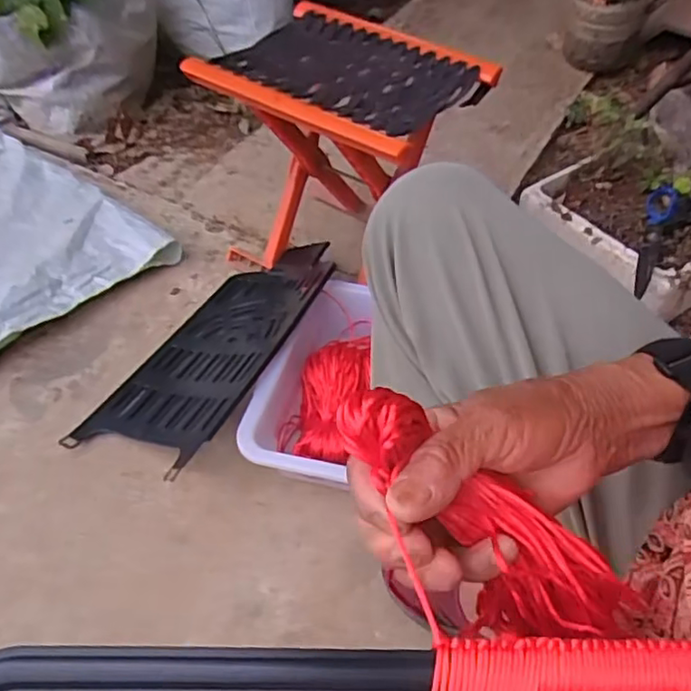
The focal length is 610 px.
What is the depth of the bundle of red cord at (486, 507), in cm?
27.2
